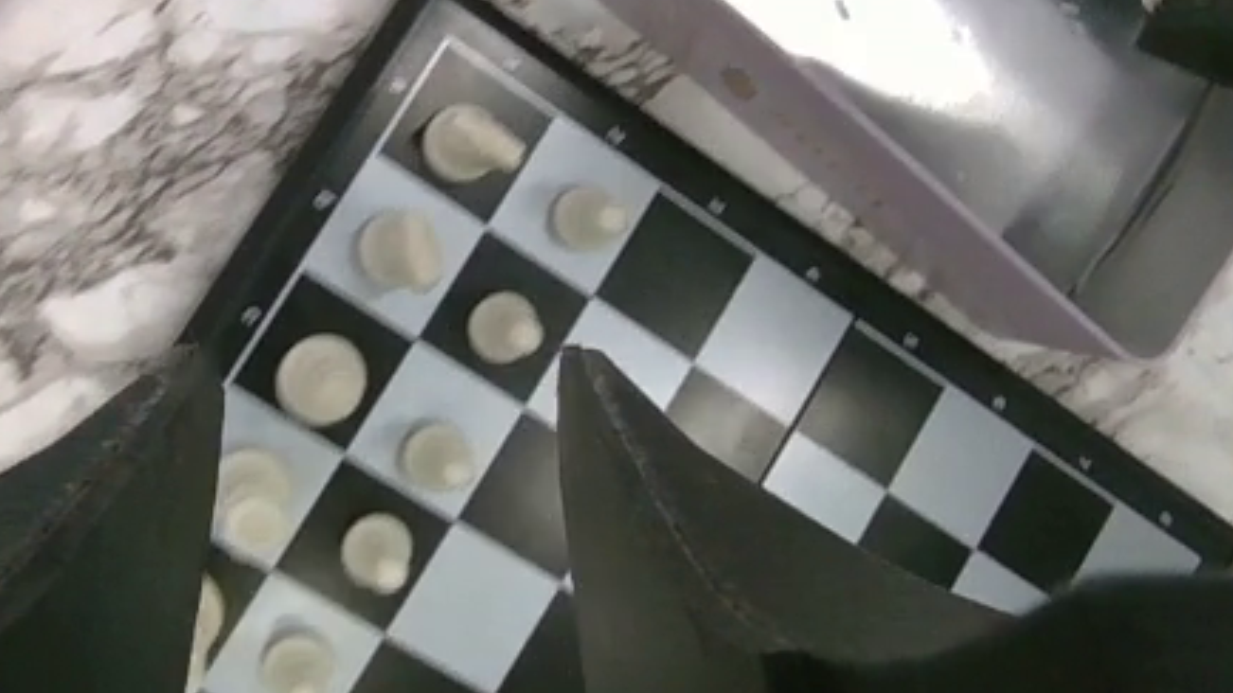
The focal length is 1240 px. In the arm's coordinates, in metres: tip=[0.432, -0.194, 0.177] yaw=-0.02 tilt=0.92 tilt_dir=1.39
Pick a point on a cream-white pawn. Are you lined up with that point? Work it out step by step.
Cream-white pawn: pixel (473, 146)
Going straight down, the gripper lands at: (281, 320)
Error right in the picture: about 0.044 m
Error up in the picture: about 0.041 m
Picture right, in the arm's axes = (cos(yaw), sin(yaw)) = (cos(-0.02), sin(-0.02)) = (1.000, -0.020)
Picture up, in the arm's axes = (-sin(yaw), cos(yaw)) = (0.020, 1.000)
Move = error right * picture right + error up * picture up = 0.044 * (1.000, -0.020) + 0.041 * (0.020, 1.000) = (0.045, 0.040) m
Goal = tip + move = (0.432, -0.194) + (0.045, 0.040) = (0.477, -0.154) m
Distance to move = sqrt(0.045^2 + 0.040^2) = 0.060 m
Lined up (within 0.02 m)? 0.060 >= 0.02, so no
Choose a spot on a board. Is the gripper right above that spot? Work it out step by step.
Board: pixel (808, 373)
Going straight down, the gripper lands at: (281, 320)
Error right in the picture: about 0.134 m
Error up in the picture: about -0.014 m
Picture right, in the arm's axes = (cos(yaw), sin(yaw)) = (cos(-0.02), sin(-0.02)) = (1.000, -0.020)
Picture up, in the arm's axes = (-sin(yaw), cos(yaw)) = (0.020, 1.000)
Move = error right * picture right + error up * picture up = 0.134 * (1.000, -0.020) + (-0.014) * (0.020, 1.000) = (0.134, -0.017) m
Goal = tip + move = (0.432, -0.194) + (0.134, -0.017) = (0.566, -0.211) m
Distance to move = sqrt(0.134^2 + (-0.017)^2) = 0.135 m
Lined up (within 0.02 m)? 0.135 >= 0.02, so no
